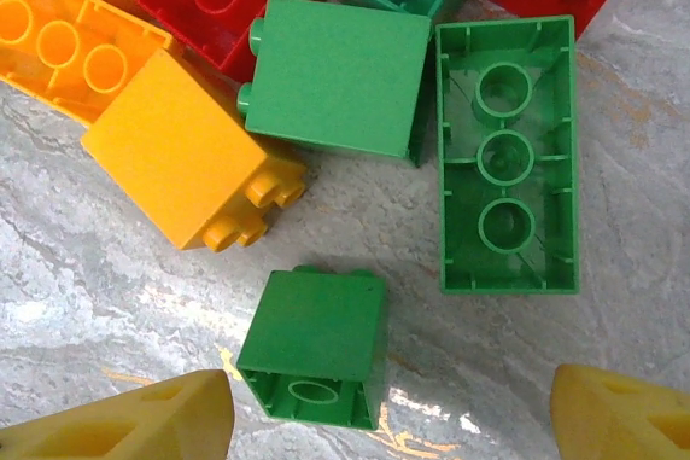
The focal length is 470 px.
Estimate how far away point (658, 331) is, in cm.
12.5
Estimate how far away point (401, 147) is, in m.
0.10
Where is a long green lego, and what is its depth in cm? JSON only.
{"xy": [506, 158], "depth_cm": 12.4}
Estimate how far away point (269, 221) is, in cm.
14.1
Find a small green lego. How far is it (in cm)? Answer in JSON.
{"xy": [315, 345], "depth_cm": 11.2}
